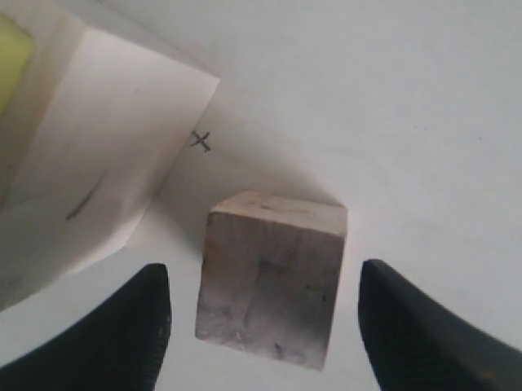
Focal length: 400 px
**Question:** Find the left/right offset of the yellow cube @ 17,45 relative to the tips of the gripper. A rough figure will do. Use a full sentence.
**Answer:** The side offset from the fingertips to the yellow cube @ 17,45 works out to 5 cm to the left.

